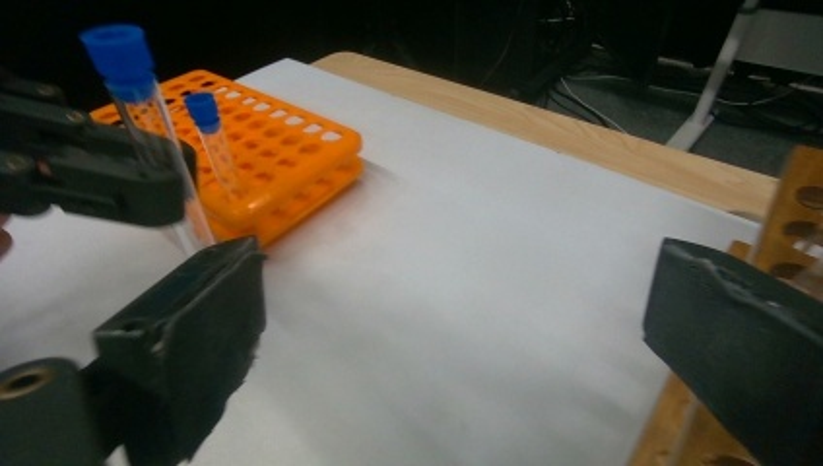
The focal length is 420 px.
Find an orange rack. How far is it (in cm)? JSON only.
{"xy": [296, 150], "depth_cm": 31.6}
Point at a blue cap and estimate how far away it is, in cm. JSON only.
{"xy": [115, 41], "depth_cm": 12.2}
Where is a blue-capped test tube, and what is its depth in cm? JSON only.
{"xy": [200, 103], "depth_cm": 22.9}
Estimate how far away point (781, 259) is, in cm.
16.3
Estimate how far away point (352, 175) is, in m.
0.339
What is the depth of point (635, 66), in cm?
150.7
